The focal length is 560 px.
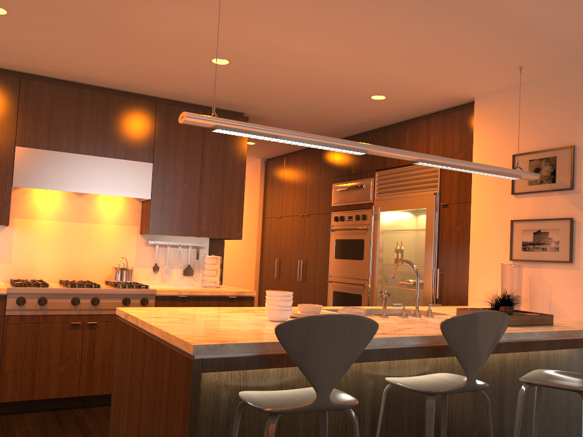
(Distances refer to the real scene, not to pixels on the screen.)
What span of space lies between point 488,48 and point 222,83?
2056 mm

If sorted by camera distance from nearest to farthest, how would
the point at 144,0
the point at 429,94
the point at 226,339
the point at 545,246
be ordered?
the point at 226,339
the point at 144,0
the point at 545,246
the point at 429,94

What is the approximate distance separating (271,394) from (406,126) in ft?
11.8

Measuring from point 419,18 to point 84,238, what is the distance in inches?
133

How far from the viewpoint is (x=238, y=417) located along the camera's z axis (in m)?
2.29

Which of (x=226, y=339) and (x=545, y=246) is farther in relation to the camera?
(x=545, y=246)

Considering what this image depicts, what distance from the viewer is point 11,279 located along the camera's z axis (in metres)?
4.58

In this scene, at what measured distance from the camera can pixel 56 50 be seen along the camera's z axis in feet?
13.0

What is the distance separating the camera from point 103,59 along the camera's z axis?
4.11 metres

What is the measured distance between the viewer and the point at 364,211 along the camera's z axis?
579 cm

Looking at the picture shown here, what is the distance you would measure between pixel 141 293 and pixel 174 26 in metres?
2.11

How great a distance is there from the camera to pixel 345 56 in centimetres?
377

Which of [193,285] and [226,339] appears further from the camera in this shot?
[193,285]

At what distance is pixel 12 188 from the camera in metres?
4.54

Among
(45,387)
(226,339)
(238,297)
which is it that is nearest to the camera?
(226,339)

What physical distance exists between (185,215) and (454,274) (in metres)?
2.40

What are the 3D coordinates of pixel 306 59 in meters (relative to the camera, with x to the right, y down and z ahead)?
(0.10, -1.09, 3.86)

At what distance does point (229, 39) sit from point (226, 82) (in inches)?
36.3

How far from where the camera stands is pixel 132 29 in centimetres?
351

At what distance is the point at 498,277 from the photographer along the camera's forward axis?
4187 millimetres

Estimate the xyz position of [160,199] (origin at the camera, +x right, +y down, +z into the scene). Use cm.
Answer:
(-115, -17, 498)

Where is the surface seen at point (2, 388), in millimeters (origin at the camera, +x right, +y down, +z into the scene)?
(-2060, 1212, 4037)
